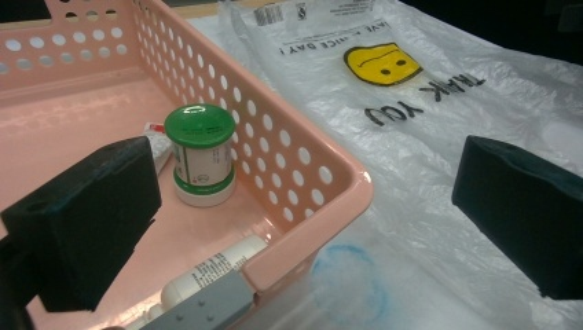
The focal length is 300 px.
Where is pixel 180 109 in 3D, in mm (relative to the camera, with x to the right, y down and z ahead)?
(-66, -33, 177)

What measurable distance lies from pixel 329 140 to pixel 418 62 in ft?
1.07

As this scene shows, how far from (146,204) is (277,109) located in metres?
0.09

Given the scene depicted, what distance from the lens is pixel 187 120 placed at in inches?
6.81

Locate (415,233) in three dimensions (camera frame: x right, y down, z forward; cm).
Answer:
(8.6, 4.7, 20.8)

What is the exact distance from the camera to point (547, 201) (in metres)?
0.06

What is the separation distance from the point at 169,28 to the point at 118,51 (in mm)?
100

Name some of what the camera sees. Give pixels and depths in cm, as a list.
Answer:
- small green-capped bottle (201, 156): 16.8 cm
- white tube (212, 270): 13.7 cm

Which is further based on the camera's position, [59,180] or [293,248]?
[293,248]

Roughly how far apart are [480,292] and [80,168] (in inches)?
8.48

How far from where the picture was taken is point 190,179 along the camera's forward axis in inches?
7.11

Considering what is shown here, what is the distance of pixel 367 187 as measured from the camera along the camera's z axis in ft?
0.39

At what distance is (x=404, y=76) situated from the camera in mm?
362

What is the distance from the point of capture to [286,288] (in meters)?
0.17

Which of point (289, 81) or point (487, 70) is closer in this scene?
point (289, 81)

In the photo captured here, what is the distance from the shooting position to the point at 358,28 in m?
0.44

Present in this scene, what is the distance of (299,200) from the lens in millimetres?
163

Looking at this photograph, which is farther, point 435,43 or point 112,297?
point 435,43
